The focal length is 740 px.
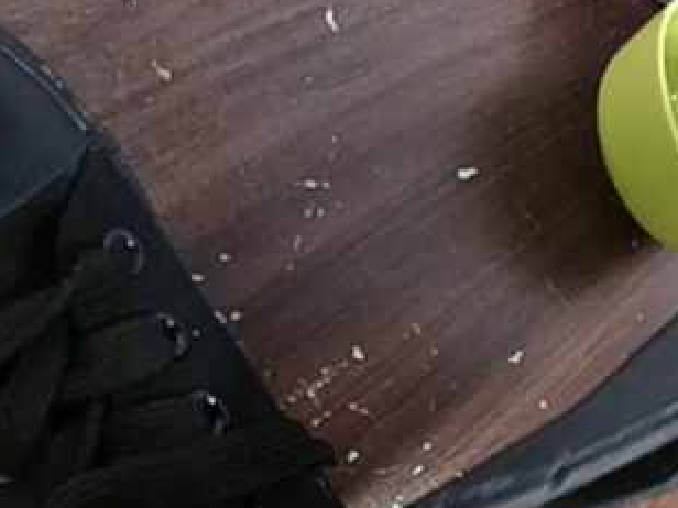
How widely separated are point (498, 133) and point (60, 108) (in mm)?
165

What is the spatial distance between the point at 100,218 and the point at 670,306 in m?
0.251

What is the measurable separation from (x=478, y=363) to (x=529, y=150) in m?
0.085

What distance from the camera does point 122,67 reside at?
0.615 feet

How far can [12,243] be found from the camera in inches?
4.88

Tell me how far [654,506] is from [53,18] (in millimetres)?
274

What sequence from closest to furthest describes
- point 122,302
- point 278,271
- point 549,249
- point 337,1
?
point 122,302
point 278,271
point 337,1
point 549,249

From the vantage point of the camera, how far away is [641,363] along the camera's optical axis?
0.345 feet

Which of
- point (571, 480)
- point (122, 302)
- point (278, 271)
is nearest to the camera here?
point (571, 480)

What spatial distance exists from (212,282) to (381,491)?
2.99 inches

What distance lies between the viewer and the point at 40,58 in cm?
17.5

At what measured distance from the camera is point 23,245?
0.125 metres

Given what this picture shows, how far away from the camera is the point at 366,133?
0.745 feet

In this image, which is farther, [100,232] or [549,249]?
[549,249]

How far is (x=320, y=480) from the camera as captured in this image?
142mm

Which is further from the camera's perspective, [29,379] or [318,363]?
[318,363]

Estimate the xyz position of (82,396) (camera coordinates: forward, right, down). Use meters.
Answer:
(0.122, -0.045, 0.024)

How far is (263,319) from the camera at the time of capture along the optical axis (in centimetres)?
19.7

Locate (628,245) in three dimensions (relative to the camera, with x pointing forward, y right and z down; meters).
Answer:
(0.289, 0.119, -0.003)

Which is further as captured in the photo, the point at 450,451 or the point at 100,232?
the point at 450,451

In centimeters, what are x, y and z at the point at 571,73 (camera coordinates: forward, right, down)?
(29.0, 9.5, -7.5)

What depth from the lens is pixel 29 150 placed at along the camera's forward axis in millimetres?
130

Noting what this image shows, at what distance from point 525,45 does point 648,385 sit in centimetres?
20.4
